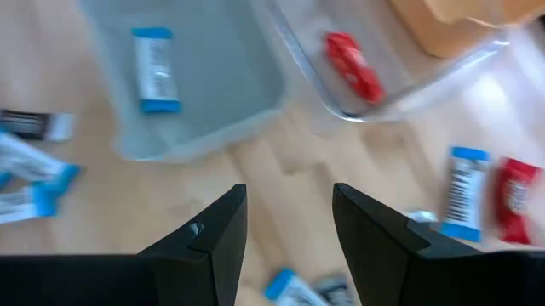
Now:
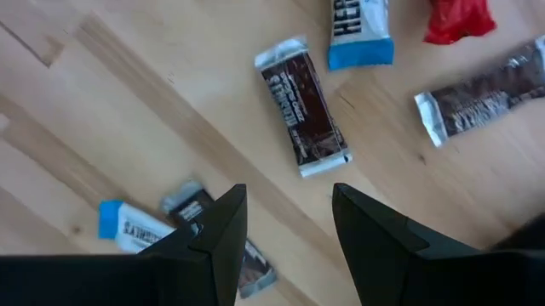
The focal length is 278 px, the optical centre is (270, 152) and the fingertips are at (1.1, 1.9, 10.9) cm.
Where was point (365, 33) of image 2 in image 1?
[467, 223]
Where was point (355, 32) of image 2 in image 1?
[462, 221]
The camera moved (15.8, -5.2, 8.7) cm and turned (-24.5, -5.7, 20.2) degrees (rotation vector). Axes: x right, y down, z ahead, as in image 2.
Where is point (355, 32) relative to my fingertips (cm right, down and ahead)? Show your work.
Same point in image 1: (462, 221)
Lens distortion: small
With the camera's turn undone = (462, 221) rotated by (24.5, 5.7, -20.2) degrees = (507, 18)
Parallax in x = 507 - 355 = 152 px
Pixels from centre = 507 - 270 = 237 px
Depth = (focal length * move right - pixels from centre * move ahead) / parallax = (278 * 15.8 - 237 * 8.7) / 152 = (4392.4 - 2061.9) / 152 = 2330.5 / 152 = 15.3 cm
Right of the camera = (x - centre x) * depth / focal length = (355 - 270) * 15.3 / 278 = 4.7 cm
Down from the camera = (y - centre y) * depth / focal length = (32 - 152) * 15.3 / 278 = -6.6 cm
From the fingertips = (right, down, depth) - fingertips = (4.7, -6.6, 15.3) - (1.1, 1.9, 10.9) = (3.6, -8.5, 4.4) cm
Would the fingertips close on that exact spot? no
